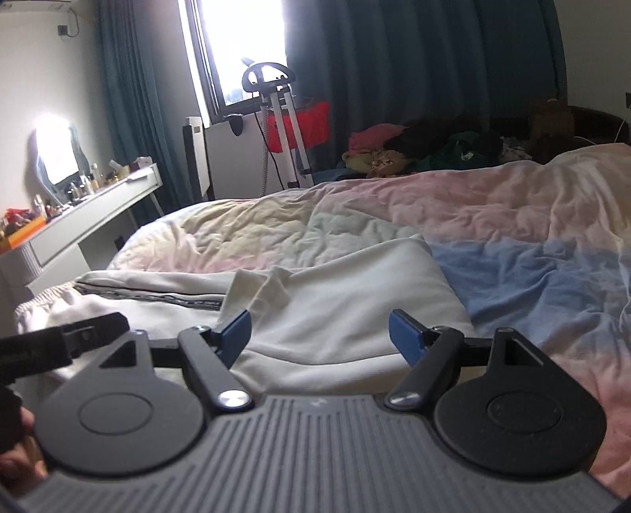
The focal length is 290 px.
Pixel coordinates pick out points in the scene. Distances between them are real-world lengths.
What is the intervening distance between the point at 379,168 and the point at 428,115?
57.4cm

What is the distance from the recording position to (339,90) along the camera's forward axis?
1.478 metres

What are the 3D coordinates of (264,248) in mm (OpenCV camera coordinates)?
(-107, -2, 534)

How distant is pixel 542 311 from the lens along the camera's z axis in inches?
10.52

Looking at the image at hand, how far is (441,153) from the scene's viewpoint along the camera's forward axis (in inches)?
46.08

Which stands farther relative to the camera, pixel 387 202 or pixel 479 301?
pixel 387 202

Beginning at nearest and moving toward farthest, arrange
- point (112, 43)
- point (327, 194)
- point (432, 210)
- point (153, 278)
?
1. point (153, 278)
2. point (432, 210)
3. point (327, 194)
4. point (112, 43)

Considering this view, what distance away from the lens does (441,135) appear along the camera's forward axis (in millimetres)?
1222

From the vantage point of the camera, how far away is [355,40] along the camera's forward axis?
1313 mm

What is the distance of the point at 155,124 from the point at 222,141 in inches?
20.58

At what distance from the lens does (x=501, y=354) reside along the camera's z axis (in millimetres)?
69

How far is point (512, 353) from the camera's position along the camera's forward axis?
7.5 centimetres

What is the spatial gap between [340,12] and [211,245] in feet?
4.888

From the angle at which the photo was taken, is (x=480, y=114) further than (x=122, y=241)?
No

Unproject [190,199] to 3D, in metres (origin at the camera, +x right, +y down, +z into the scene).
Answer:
(-0.957, -0.363, 1.965)

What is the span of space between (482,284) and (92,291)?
2.035ft

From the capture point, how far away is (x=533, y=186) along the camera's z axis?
501 millimetres

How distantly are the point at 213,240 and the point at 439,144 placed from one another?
1.100 meters

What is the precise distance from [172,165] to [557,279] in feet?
7.046

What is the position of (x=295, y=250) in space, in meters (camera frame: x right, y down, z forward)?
(-0.048, 0.001, 0.516)

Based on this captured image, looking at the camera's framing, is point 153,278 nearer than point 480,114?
Yes

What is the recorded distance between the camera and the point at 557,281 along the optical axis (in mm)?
298

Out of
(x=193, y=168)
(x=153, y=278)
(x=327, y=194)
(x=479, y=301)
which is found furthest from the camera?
(x=193, y=168)
